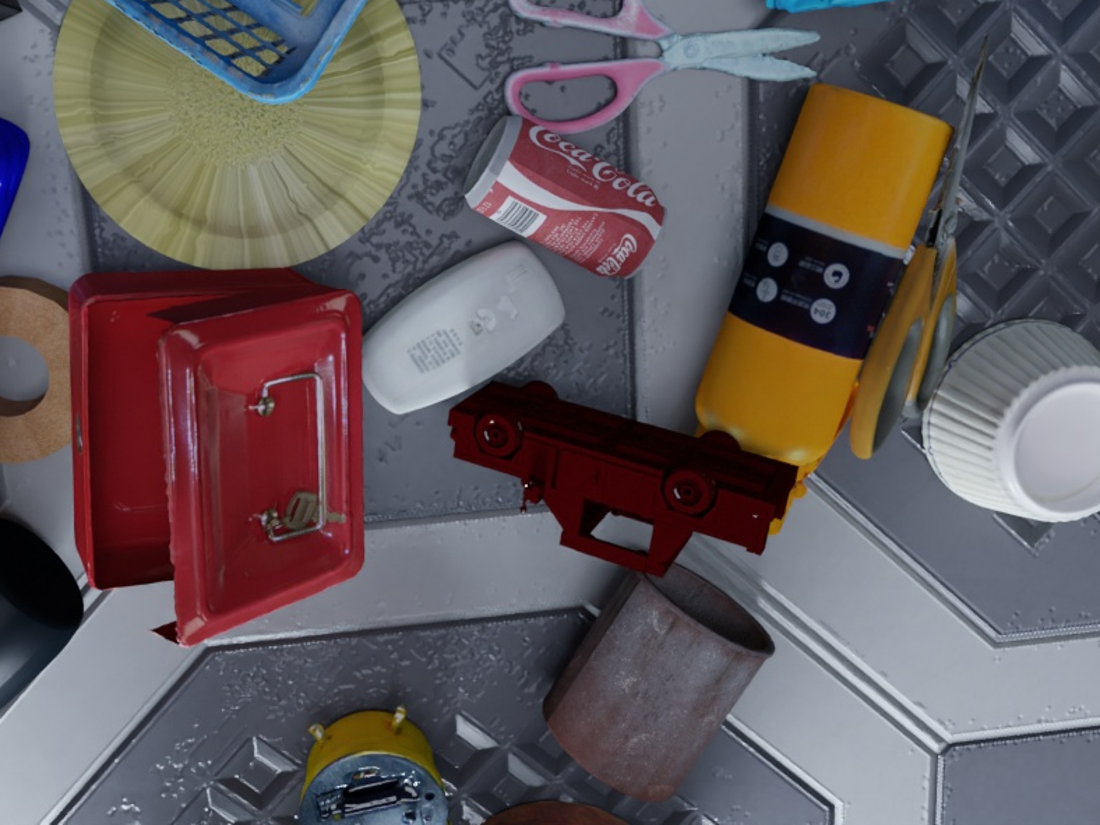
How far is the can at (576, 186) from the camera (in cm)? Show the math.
Opposite edges: (478, 152), (652, 247)
Real span across the line of sight ≈ 10.2 cm
Span in the image = √((652 - 478)² + (247 - 152)²) = 198 px
Focal length ≈ 1280 px
Depth = focal length × real span / span in the image = 1280 × 10.2 / 198 = 65.9 cm
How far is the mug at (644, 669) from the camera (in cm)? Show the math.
Opposite edges: (718, 587), (588, 772)
Real span across the line of sight ≈ 12.7 cm
Span in the image = √((718 - 588)² + (772 - 587)²) = 226 px
Depth = focal length × real span / span in the image = 1280 × 12.7 / 226 = 71.9 cm
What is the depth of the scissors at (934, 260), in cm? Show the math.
Opposite edges: (988, 48), (849, 424)
Real span across the line of sight ≈ 20.7 cm
Span in the image = √((988 - 849)² + (424 - 48)²) = 401 px
Depth = focal length × real span / span in the image = 1280 × 20.7 / 401 = 66.1 cm
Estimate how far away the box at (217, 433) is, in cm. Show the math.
Opposite edges: (191, 270), (191, 647)
Real span across the line of sight ≈ 18.9 cm
Span in the image = 647 - 270 = 377 px
Depth = focal length × real span / span in the image = 1280 × 18.9 / 377 = 64.2 cm
